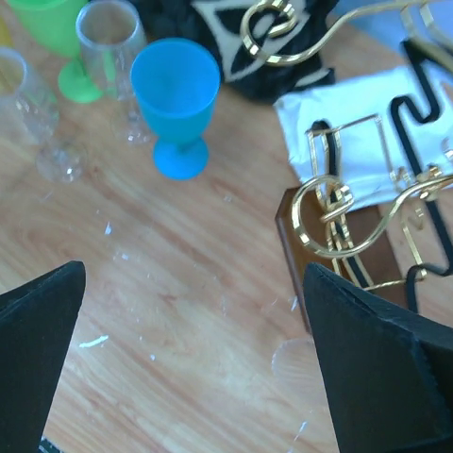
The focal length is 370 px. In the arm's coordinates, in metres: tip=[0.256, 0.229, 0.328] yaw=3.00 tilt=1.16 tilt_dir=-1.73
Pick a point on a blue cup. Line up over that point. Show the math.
Blue cup: pixel (175, 75)
Going straight down, the gripper lands at: (190, 314)
Offset right in the picture ~ -0.022 m
Offset up in the picture ~ 0.236 m
Picture right, in the arm's axes = (cos(yaw), sin(yaw)) = (cos(3.00), sin(3.00)) = (-0.990, 0.141)
Picture up, in the arm's axes = (-sin(yaw), cos(yaw)) = (-0.141, -0.990)
Move = offset right * picture right + offset up * picture up = -0.022 * (-0.990, 0.141) + 0.236 * (-0.141, -0.990) = (-0.011, -0.237) m
New position = tip + move = (0.256, 0.229) + (-0.011, -0.237) = (0.245, -0.008) m
Length of the move = sqrt((-0.011)**2 + (-0.237)**2) = 0.237 m
Already lined up (within 0.02 m)? 0.237 >= 0.02, so no
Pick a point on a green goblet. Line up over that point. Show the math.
Green goblet: pixel (48, 19)
Going straight down, the gripper lands at: (190, 314)
Offset right in the picture ~ -0.150 m
Offset up in the picture ~ 0.279 m
Picture right, in the arm's axes = (cos(yaw), sin(yaw)) = (cos(3.00), sin(3.00)) = (-0.990, 0.141)
Picture up, in the arm's axes = (-sin(yaw), cos(yaw)) = (-0.141, -0.990)
Move = offset right * picture right + offset up * picture up = -0.150 * (-0.990, 0.141) + 0.279 * (-0.141, -0.990) = (0.109, -0.297) m
New position = tip + move = (0.256, 0.229) + (0.109, -0.297) = (0.365, -0.068) m
Length of the move = sqrt(0.109**2 + (-0.297)**2) = 0.316 m
Already lined up (within 0.02 m)? 0.316 >= 0.02, so no
